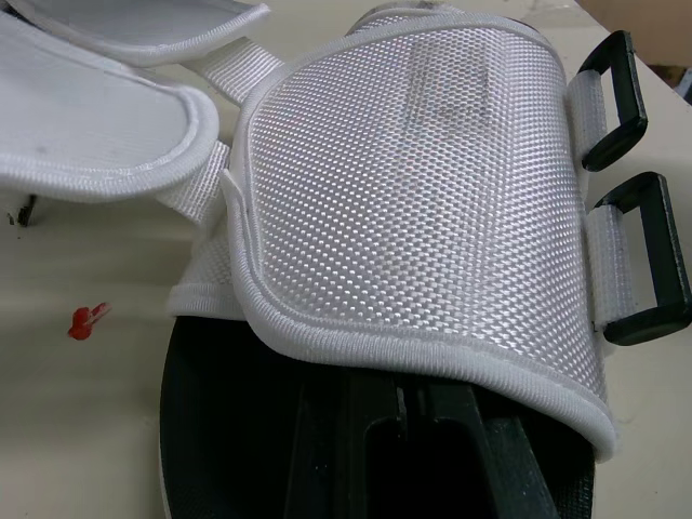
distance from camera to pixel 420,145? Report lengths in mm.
93 millimeters.
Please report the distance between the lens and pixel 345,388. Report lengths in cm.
6.5 centimeters.
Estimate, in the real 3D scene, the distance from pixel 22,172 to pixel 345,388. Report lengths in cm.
7.5 centimeters.
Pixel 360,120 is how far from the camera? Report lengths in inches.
3.9 inches.
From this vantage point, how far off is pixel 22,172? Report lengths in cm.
8.1 centimeters.
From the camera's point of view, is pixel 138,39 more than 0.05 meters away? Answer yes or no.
Yes.
